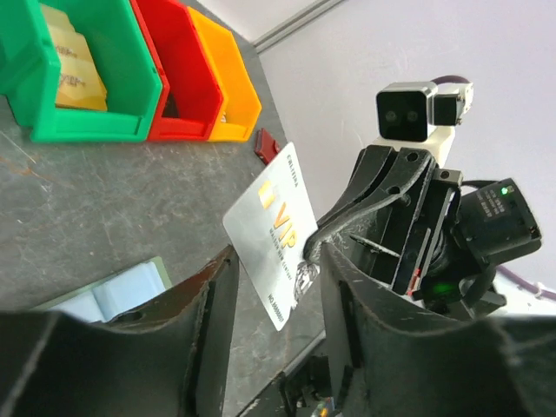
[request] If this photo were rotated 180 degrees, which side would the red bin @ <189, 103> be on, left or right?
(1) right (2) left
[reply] (1) right
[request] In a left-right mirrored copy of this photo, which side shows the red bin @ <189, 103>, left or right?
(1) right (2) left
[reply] (1) right
